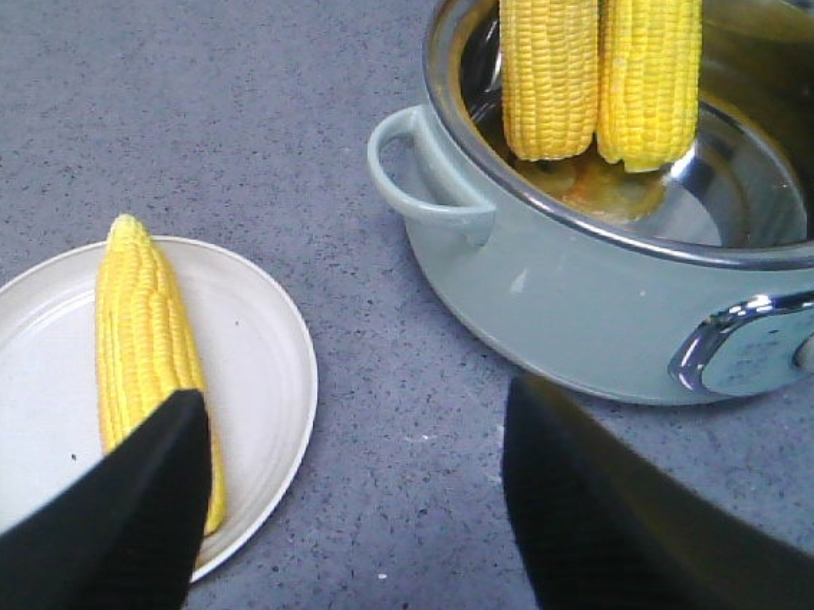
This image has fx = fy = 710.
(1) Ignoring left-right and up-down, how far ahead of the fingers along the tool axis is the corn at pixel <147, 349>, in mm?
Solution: 197 mm
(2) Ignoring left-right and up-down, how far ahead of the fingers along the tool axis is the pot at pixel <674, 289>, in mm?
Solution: 152 mm
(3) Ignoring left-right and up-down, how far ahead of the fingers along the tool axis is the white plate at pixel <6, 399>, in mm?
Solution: 220 mm
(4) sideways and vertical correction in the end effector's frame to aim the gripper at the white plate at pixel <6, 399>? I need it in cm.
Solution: 18.0 cm left; 13.9 cm down
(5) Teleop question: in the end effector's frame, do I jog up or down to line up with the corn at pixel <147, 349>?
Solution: down
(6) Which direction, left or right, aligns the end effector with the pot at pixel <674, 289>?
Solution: right
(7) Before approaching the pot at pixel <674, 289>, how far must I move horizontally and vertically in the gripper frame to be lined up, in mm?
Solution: 126 mm right; 46 mm down
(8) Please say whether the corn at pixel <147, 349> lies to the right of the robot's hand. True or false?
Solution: false
